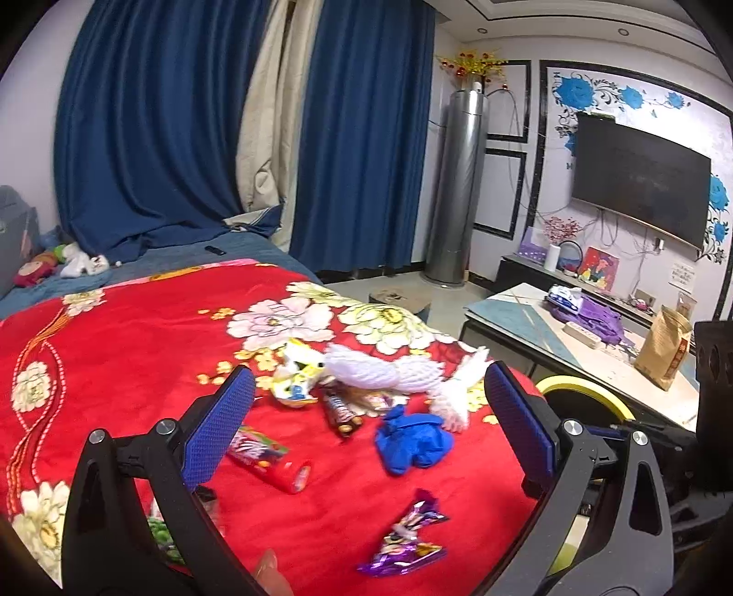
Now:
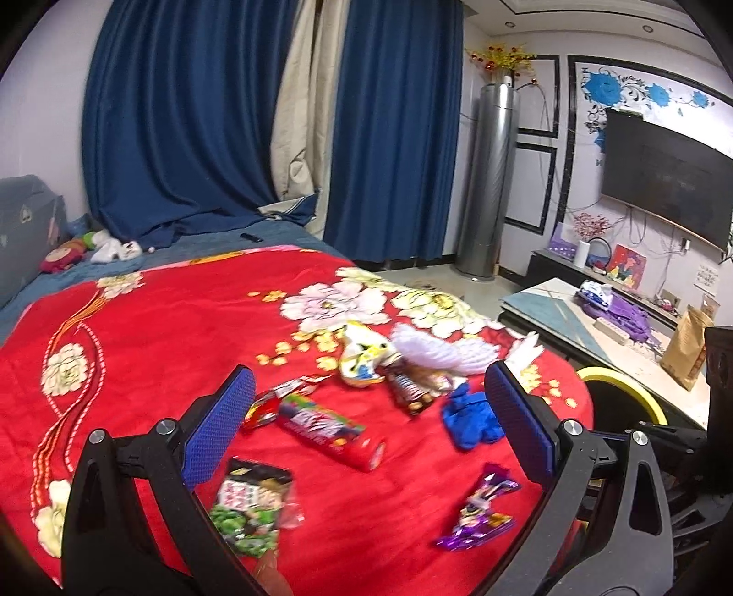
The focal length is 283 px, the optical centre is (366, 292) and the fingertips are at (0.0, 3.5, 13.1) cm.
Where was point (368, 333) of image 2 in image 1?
[308, 352]
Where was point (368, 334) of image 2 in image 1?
[307, 353]
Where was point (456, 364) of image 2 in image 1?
[395, 383]
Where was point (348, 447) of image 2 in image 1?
[272, 469]
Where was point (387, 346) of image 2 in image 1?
[324, 365]
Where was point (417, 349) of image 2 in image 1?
[345, 371]
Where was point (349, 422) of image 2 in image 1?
[274, 445]
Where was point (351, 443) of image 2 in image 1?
[274, 465]
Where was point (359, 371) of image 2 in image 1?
[293, 392]
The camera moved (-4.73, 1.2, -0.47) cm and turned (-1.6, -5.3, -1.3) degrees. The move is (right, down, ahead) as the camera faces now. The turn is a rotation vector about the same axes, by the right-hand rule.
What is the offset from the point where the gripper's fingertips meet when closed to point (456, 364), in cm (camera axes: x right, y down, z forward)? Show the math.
Match in image 1: (395, 383)
Lens distortion: too large to triangulate
Depth by eye ≈ 30.8 cm
Right of the camera ≈ 10.5 cm
Down from the camera ≈ 8.3 cm
Offset = (right, down, depth) - fingertips = (10.5, 8.3, 30.8) - (0.0, 3.5, 13.1) = (10.5, 4.8, 17.7) cm
Between the fingers? no
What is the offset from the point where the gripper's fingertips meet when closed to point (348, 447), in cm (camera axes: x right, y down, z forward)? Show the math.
Match in image 1: (272, 469)
Lens distortion: too large to triangulate
Depth by eye ≈ 19.9 cm
Right of the camera ≈ -1.4 cm
Down from the camera ≈ 12.2 cm
Offset = (right, down, depth) - fingertips = (-1.4, 12.2, 19.9) - (0.0, 3.5, 13.1) = (-1.4, 8.7, 6.8) cm
Between the fingers? no
